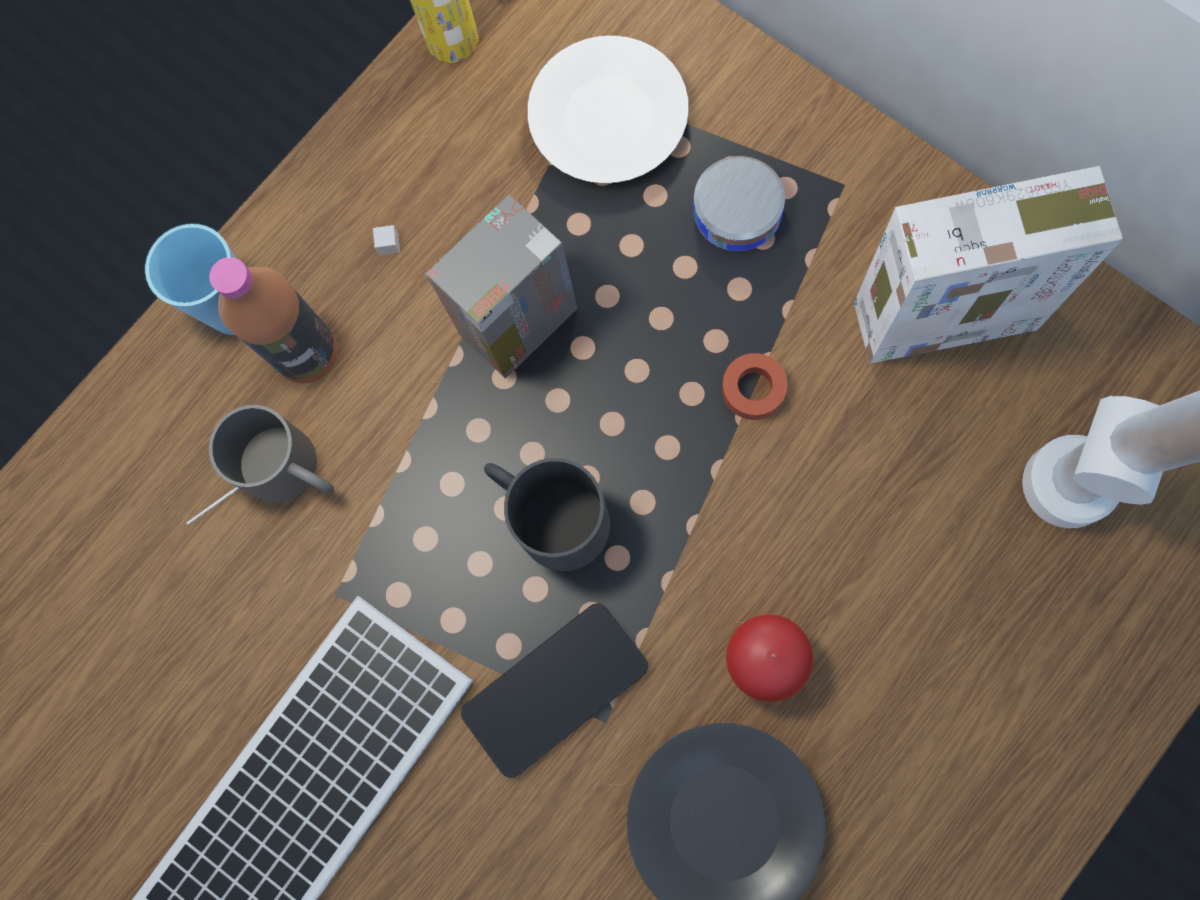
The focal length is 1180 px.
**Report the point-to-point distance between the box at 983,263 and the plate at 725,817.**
Looks like 50.6 cm.

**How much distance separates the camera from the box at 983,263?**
Roughly 88.7 cm.

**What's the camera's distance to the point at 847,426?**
The camera is 108.6 cm from the point at 847,426.

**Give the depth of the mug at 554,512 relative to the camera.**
It's 108.1 cm away.

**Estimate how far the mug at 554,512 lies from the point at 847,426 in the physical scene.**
roughly 28.1 cm

